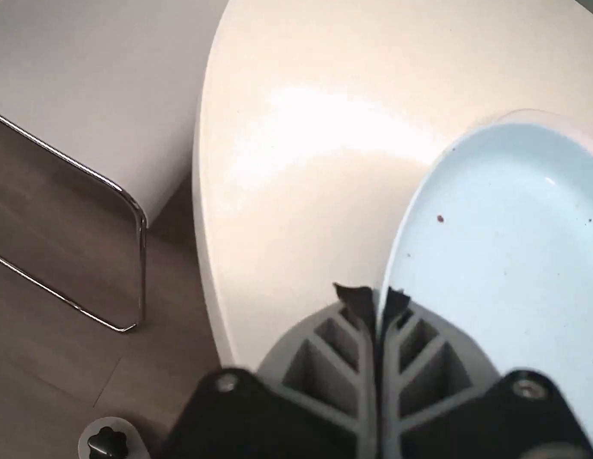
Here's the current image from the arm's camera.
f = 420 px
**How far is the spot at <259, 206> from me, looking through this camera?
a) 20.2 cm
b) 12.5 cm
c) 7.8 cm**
a

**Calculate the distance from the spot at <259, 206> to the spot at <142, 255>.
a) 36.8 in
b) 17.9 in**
b

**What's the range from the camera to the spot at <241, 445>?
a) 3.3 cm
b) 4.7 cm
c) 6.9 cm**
c

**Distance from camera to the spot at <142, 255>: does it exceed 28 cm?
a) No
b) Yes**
b

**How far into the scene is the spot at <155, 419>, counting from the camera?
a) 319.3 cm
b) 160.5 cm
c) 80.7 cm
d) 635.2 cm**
c

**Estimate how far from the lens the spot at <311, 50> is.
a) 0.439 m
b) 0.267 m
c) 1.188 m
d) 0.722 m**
b

